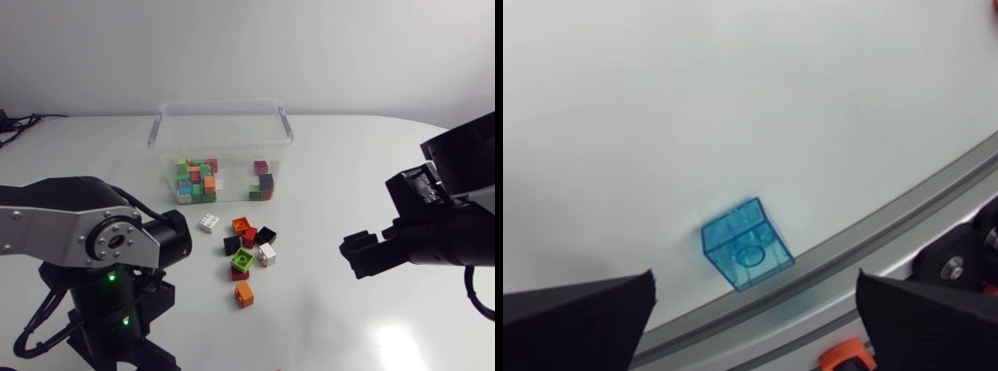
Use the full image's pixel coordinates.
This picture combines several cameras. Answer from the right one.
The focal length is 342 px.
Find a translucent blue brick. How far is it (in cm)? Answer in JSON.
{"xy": [748, 243], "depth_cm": 15.7}
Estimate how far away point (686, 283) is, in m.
0.18
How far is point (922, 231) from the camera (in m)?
0.15
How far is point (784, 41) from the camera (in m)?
0.13
